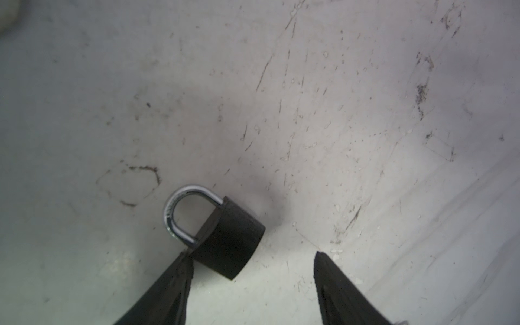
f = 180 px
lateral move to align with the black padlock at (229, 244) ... 1.2 cm left
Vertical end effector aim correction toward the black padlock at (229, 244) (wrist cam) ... up
